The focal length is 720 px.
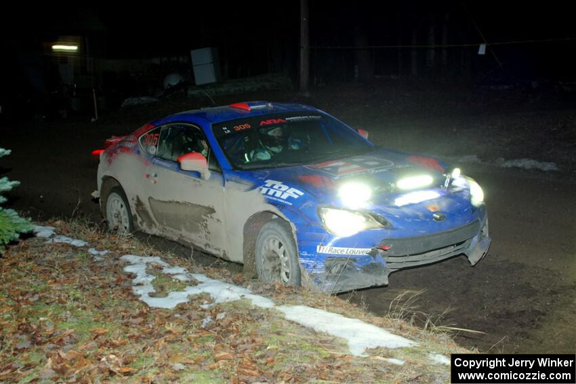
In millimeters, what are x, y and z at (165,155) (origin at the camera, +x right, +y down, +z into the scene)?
(-1338, -400, 7859)

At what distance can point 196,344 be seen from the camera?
15.4 ft

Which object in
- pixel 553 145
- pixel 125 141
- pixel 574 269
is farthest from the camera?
pixel 553 145

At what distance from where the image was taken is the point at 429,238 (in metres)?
6.07

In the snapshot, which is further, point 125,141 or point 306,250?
point 125,141

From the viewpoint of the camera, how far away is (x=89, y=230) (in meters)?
8.30

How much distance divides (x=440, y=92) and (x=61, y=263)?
51.1ft

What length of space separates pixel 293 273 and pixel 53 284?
205 centimetres

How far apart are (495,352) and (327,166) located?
2.37m

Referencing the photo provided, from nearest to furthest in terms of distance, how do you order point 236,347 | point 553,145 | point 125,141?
point 236,347 < point 125,141 < point 553,145

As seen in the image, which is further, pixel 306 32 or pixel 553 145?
pixel 306 32

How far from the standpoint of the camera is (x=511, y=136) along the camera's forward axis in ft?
45.5

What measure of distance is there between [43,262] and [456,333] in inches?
152

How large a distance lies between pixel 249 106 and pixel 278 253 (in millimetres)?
2269

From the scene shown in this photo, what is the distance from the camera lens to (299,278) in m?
6.04

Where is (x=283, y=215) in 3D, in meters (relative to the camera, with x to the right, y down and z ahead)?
(-0.04, 0.20, 6.12)

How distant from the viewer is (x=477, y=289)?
255 inches

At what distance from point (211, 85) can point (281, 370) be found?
2134 centimetres

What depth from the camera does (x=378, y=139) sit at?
1549 cm

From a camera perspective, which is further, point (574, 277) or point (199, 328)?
point (574, 277)

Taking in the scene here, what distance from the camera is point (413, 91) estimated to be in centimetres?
2106

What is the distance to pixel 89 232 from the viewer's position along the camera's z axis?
818cm

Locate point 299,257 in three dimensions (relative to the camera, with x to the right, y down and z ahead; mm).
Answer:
(93, 542, 5984)
